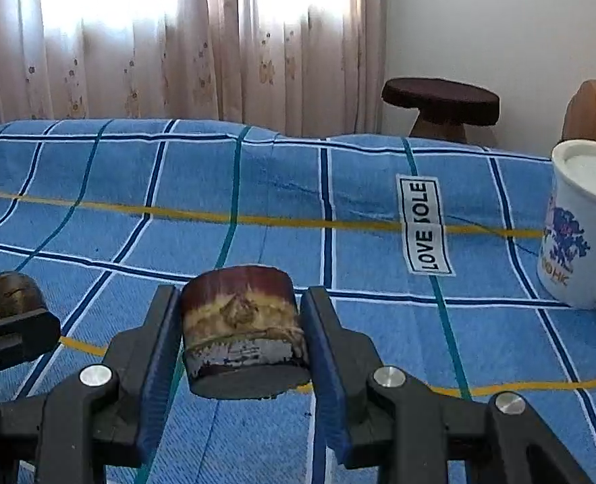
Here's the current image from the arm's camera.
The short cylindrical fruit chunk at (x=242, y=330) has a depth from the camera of 3.9 inches.
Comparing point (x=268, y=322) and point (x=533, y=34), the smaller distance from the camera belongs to point (x=268, y=322).
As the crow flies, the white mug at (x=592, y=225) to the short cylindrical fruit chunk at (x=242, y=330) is 9.5 inches.
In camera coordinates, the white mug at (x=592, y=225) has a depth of 8.7 inches.
